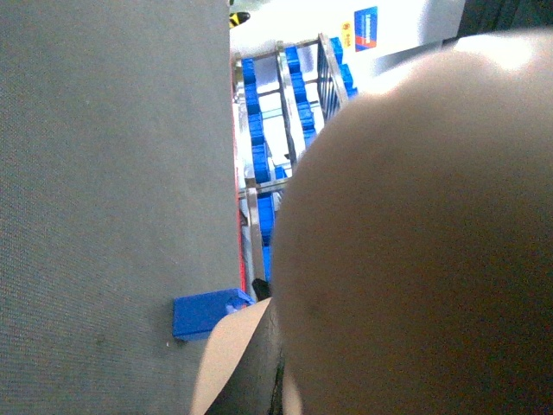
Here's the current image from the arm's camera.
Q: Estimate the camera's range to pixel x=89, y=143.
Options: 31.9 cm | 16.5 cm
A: 31.9 cm
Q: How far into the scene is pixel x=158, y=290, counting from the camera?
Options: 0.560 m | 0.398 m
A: 0.398 m
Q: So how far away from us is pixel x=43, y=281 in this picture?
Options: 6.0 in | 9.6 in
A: 9.6 in
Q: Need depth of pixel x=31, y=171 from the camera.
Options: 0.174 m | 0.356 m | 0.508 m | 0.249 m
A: 0.249 m
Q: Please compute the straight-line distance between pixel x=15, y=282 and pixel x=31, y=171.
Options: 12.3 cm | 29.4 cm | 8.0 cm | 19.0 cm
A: 8.0 cm
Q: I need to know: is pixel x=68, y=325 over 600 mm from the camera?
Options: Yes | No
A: No
